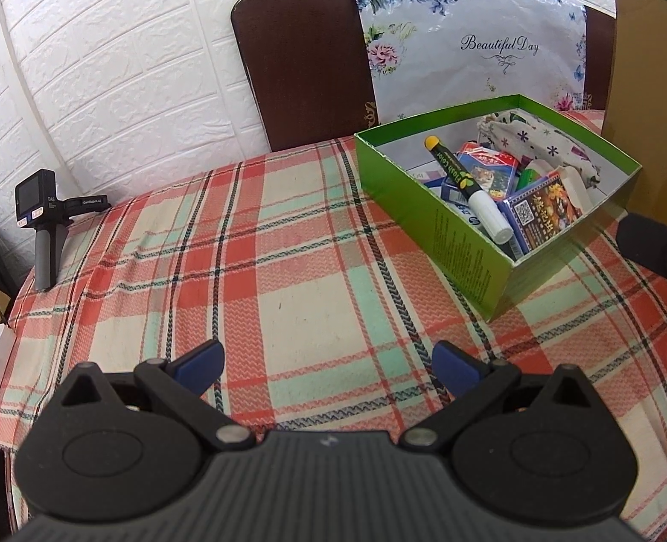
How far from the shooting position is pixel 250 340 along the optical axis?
24.7 centimetres

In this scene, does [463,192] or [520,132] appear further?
[520,132]

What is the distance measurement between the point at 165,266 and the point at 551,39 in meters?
0.715

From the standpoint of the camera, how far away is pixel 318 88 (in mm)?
409

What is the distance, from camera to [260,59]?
0.365 metres

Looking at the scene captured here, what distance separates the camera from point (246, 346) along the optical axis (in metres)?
0.243

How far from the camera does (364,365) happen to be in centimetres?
21.6

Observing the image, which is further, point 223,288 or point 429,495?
point 223,288

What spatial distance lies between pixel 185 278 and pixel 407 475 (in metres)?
0.305

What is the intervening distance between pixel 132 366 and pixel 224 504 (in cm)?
26.3

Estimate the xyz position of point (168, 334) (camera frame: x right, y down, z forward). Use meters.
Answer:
(-0.150, 0.058, 0.260)

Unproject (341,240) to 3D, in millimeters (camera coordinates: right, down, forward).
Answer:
(8, -29, 302)

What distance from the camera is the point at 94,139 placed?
38.8 centimetres

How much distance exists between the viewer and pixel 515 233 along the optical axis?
20.6 cm

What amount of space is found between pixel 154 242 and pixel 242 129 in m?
0.225

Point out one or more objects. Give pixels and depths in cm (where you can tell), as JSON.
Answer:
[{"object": "white cap", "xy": [490, 217], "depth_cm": 20.1}, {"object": "floral bag", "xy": [476, 53], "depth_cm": 38.3}, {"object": "floral cloth pouch", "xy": [544, 141], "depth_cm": 23.6}, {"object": "grip stand", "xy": [44, 228]}, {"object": "green open box", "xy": [463, 245], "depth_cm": 21.2}]

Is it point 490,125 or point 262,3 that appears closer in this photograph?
point 490,125

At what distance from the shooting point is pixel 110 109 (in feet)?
1.193
